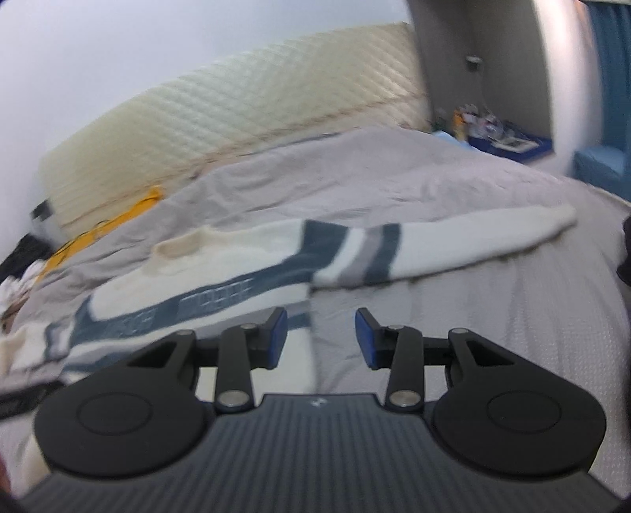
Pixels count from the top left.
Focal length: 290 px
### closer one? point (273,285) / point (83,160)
Point (273,285) is closer to the camera.

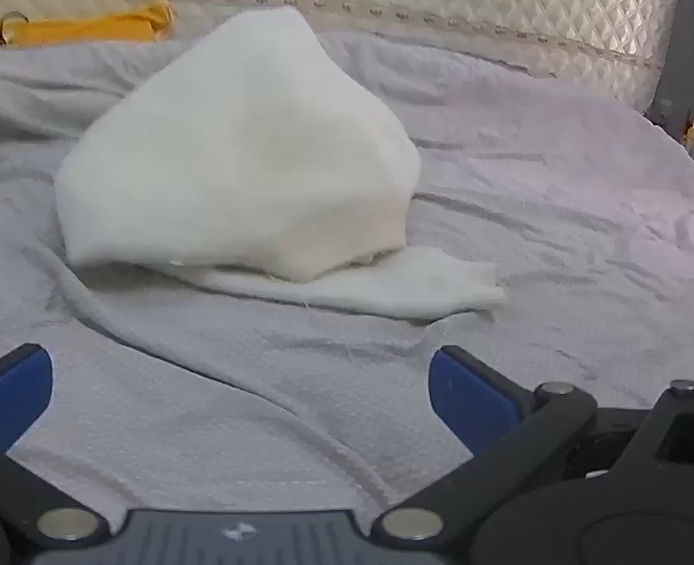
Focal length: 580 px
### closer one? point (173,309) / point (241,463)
Point (241,463) is closer to the camera.

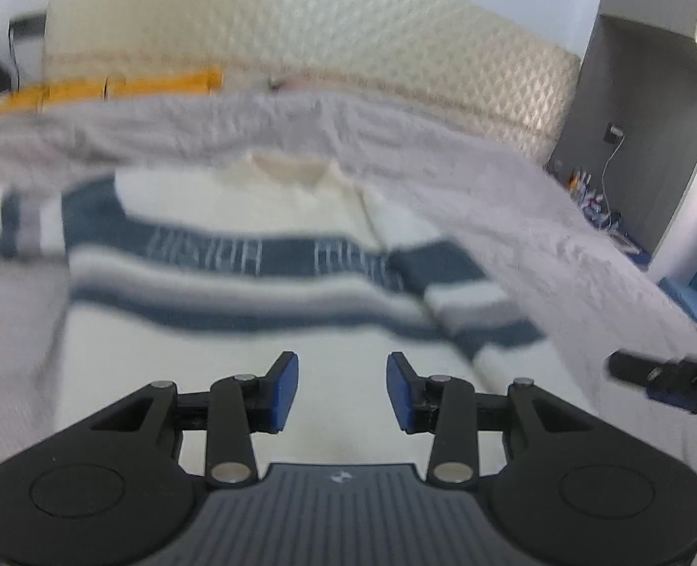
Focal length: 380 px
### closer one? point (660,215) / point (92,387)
Point (92,387) is closer to the camera.

